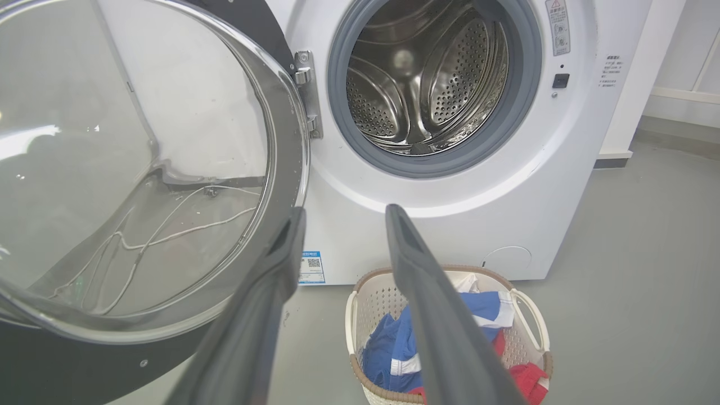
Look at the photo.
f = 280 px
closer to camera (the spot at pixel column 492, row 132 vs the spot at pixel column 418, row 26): the spot at pixel column 492, row 132
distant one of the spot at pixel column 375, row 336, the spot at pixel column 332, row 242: the spot at pixel column 332, row 242
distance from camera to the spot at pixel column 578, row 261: 71.8 centimetres
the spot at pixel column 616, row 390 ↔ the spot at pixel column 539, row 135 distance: 48.0 centimetres
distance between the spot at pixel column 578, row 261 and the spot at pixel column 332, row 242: 66.3 centimetres
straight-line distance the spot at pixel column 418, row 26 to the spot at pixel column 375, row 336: 74.2 centimetres
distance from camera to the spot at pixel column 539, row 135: 47.7 centimetres
